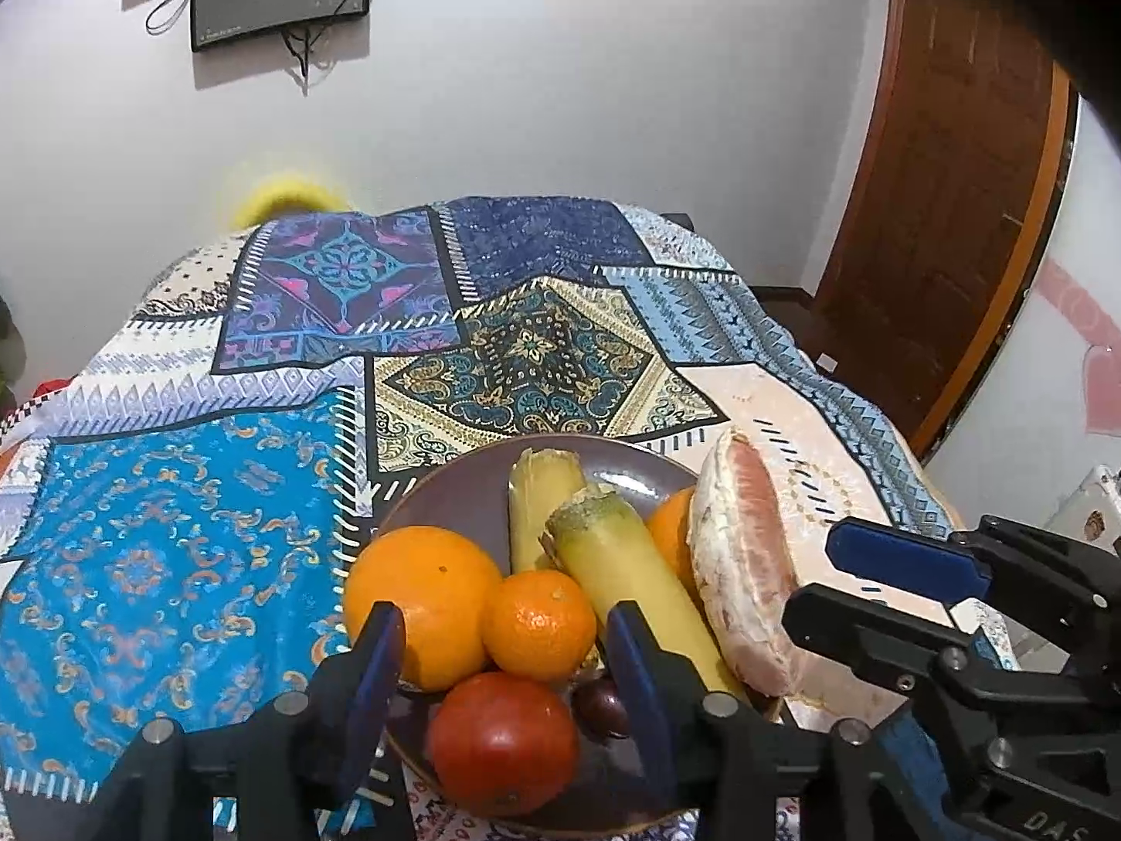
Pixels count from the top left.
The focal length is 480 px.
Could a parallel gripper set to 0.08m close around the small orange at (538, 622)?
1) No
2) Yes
2
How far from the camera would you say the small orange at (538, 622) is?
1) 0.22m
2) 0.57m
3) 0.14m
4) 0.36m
3
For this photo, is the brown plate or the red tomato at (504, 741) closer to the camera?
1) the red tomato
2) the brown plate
1
